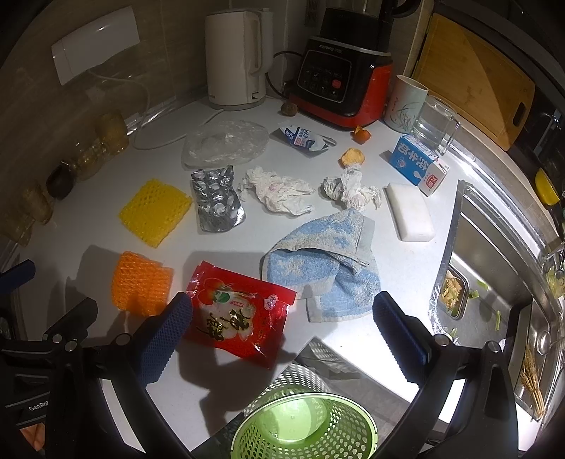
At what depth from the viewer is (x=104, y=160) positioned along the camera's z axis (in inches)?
13.73

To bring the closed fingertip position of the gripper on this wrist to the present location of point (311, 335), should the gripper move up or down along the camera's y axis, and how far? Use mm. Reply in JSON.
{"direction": "down", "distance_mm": 73}

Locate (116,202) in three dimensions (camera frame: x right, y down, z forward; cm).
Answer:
(-28.6, -5.3, 29.5)

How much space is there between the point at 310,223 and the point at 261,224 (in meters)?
0.06

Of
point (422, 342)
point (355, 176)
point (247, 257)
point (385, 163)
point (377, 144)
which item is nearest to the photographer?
point (422, 342)

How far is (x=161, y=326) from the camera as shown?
0.07 meters

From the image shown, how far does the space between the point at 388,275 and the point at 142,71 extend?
635 mm

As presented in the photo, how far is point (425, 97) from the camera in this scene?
1.157ft

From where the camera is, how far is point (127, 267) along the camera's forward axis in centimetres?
20.2

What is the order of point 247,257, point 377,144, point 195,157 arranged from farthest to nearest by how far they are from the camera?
1. point 377,144
2. point 195,157
3. point 247,257

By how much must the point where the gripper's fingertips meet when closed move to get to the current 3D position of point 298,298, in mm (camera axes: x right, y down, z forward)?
(18, 36, 105)

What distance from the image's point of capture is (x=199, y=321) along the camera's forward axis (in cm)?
20.9

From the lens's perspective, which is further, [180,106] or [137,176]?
[180,106]

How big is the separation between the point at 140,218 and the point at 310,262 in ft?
0.79

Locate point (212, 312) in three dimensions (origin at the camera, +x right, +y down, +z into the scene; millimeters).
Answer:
(-73, 85, 214)

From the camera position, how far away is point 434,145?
41.3 cm

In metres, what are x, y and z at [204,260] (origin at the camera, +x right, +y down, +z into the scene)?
(-0.093, 0.033, 0.253)

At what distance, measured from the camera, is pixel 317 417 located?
427 mm

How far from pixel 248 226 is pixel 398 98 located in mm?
449

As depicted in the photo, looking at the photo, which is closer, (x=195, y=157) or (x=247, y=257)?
(x=247, y=257)

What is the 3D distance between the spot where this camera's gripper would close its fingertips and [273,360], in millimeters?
112

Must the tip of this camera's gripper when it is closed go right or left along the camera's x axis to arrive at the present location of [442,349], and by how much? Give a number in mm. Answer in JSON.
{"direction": "right", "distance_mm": 58}

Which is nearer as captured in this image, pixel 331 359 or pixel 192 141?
pixel 331 359

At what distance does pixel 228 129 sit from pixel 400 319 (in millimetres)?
368

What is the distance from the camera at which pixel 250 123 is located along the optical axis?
13.72 inches

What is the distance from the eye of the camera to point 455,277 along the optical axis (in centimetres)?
46.9

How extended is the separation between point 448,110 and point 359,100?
0.766ft
